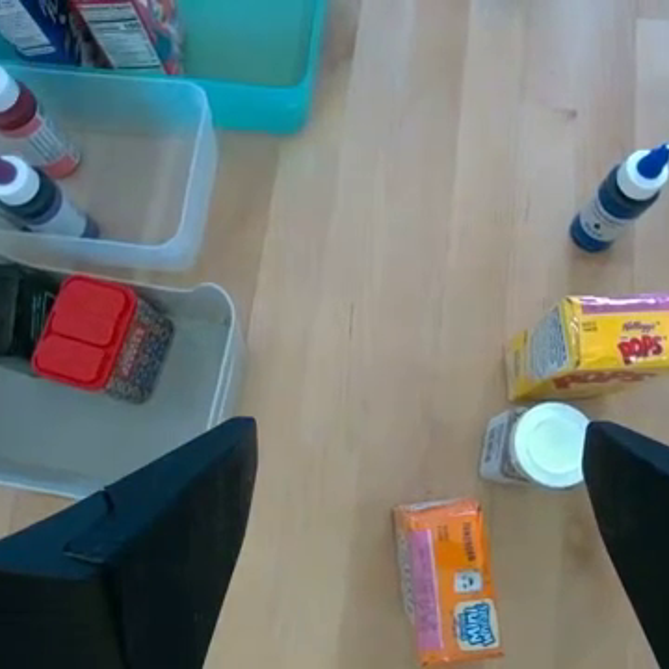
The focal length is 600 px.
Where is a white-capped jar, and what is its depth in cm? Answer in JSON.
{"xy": [532, 454], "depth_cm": 31.7}
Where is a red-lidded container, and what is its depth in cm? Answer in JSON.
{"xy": [103, 346], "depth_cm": 35.5}
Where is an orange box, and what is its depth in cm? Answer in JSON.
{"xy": [450, 603], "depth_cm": 28.3}
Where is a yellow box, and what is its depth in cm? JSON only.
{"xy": [606, 342], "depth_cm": 31.2}
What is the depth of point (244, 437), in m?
0.098
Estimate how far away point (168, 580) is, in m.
0.072
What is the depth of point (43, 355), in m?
0.352
